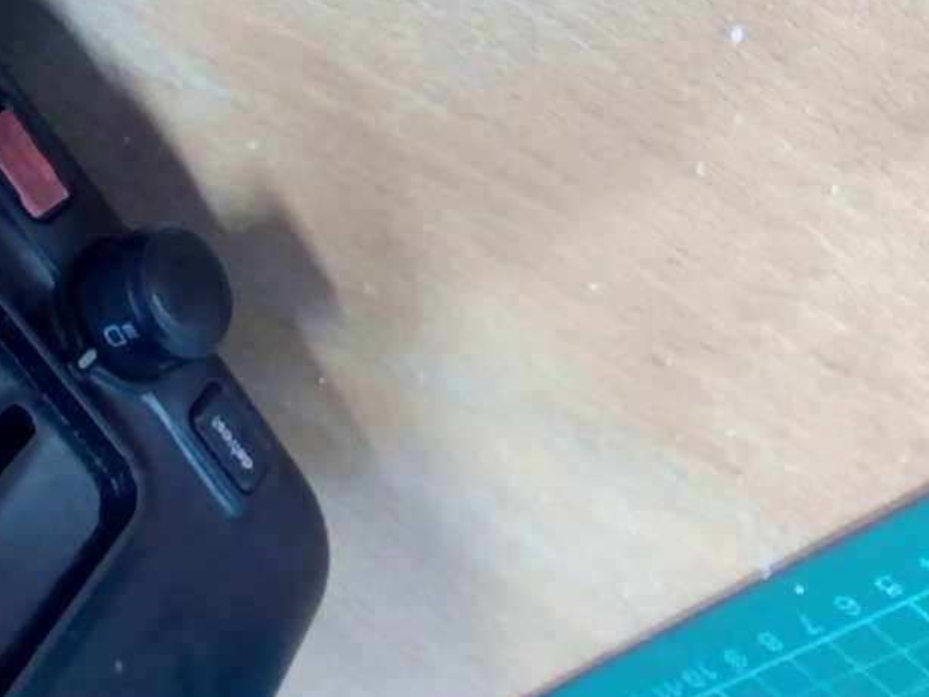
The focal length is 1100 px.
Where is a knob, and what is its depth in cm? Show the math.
Position in the image: (151, 300)
Opposite edges: (79, 329), (223, 271)
Span in the image = √((223 − 79)² + (329 − 271)²) = 155 px
True span ≈ 3.7 cm
Distance from the camera = focal length × true span / span in the image = 1100 × 3.7 / 155 = 26.3 cm
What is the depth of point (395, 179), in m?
0.307
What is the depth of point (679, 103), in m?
0.268
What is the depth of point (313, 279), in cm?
33.5
